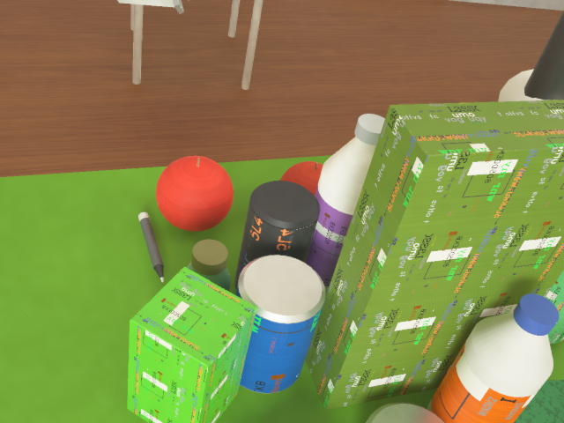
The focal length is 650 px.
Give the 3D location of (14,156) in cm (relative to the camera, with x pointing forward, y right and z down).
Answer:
(185.7, -76.1, -15.7)

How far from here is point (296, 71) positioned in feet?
8.155

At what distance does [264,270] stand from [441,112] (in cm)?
20.2

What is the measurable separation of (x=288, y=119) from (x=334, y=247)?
1.638 m

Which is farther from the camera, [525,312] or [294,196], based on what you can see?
[294,196]

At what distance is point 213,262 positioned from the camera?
1.783ft

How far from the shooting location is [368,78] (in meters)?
2.542

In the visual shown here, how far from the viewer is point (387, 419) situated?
21.65 inches

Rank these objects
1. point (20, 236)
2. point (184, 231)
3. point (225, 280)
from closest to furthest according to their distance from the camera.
1. point (225, 280)
2. point (20, 236)
3. point (184, 231)

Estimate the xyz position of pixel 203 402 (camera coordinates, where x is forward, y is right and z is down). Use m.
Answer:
(0.488, -0.059, 0.142)

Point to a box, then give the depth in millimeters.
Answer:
(440, 243), 462 millimeters

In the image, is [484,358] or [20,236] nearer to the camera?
[484,358]

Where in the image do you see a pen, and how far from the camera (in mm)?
(152, 244), 684 mm

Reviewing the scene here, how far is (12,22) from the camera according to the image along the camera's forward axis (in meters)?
2.393

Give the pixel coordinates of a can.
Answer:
(279, 320)

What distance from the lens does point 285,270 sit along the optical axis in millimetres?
554

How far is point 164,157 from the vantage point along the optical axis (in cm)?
197.0

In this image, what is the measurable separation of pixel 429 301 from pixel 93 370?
0.975 ft

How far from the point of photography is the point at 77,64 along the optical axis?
7.415 feet

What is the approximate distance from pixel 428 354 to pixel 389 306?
10.3 cm
